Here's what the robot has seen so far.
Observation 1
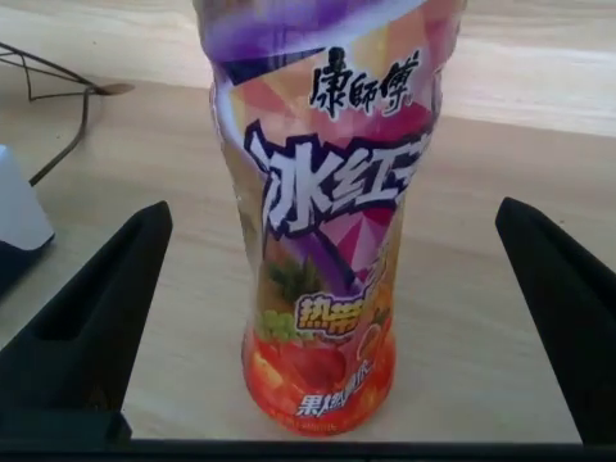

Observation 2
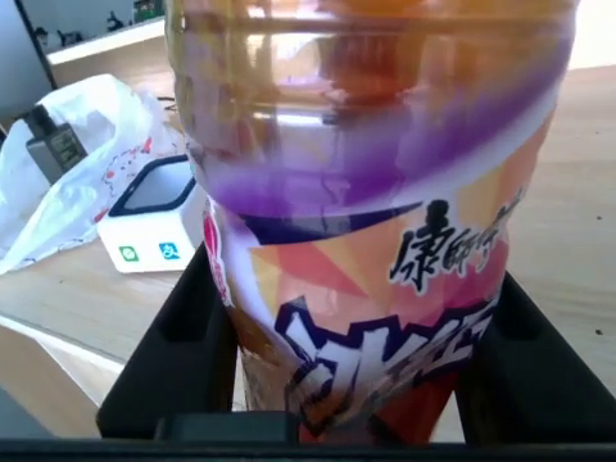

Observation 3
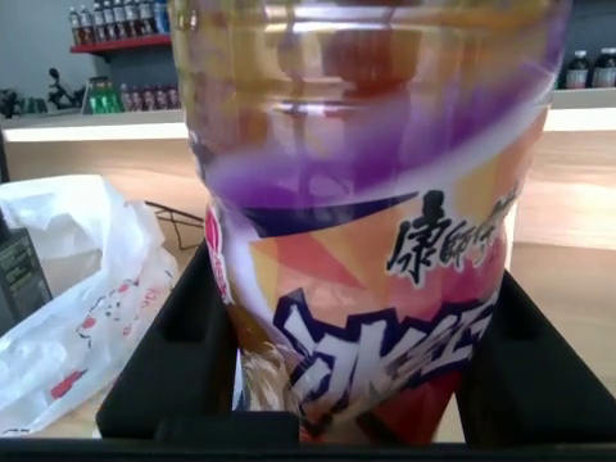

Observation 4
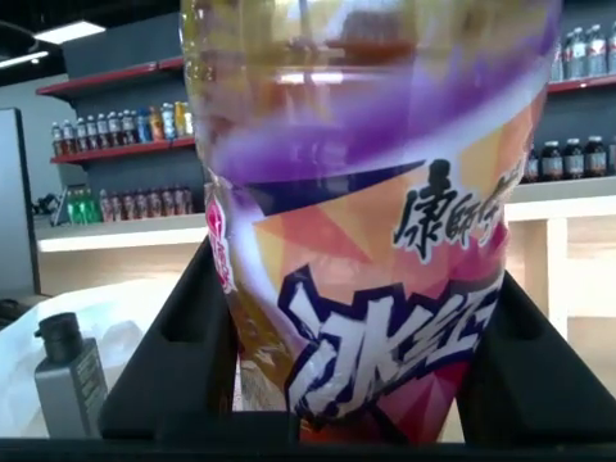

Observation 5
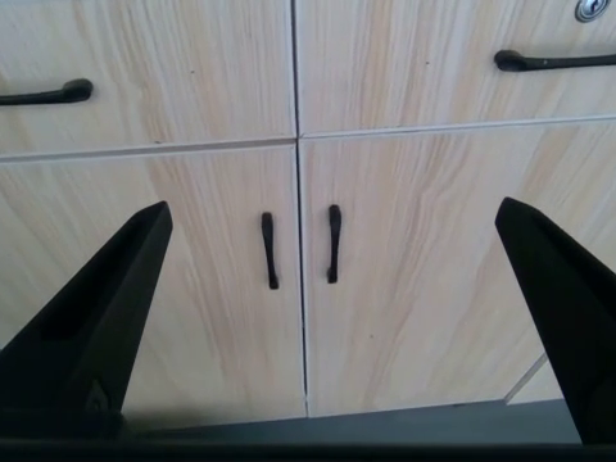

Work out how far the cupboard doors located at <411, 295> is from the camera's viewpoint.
Approximately 64.3 centimeters.
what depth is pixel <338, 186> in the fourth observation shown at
Pixel <338, 186> in the fourth observation shown sits about 6.1 centimeters away.
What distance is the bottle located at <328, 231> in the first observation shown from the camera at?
It's 10.7 centimeters away.
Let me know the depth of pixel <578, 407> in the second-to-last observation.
Looks like 6.5 centimeters.
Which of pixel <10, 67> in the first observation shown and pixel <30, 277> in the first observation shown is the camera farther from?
Pixel <10, 67> in the first observation shown is further.
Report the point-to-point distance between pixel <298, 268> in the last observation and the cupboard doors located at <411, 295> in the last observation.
It's about 20.0 centimeters.
